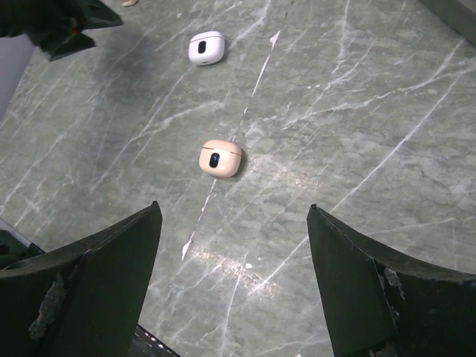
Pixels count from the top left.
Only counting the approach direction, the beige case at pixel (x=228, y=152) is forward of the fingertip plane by 16.8 centimeters.
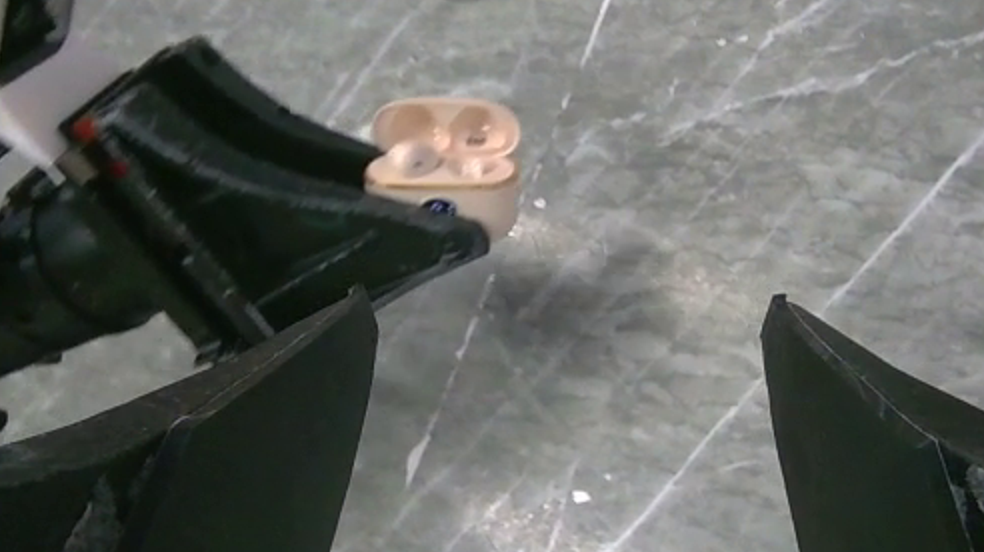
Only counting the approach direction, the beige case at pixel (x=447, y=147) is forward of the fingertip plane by 12.1 centimeters.
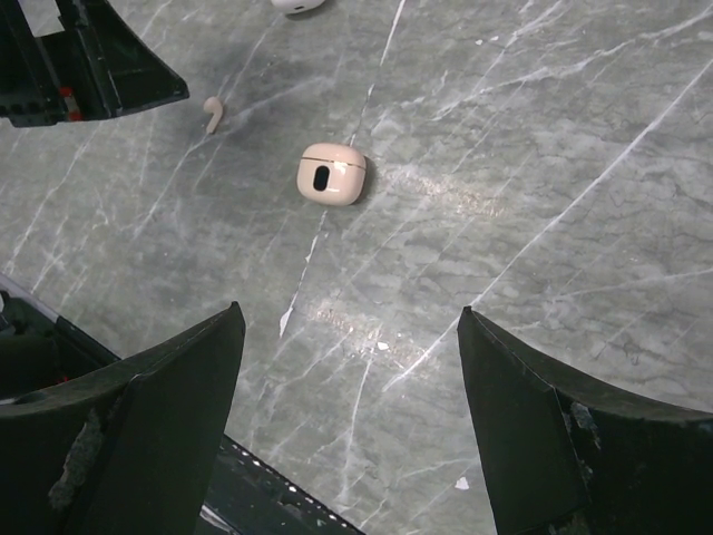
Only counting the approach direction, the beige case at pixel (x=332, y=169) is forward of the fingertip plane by 17.7 centimeters.
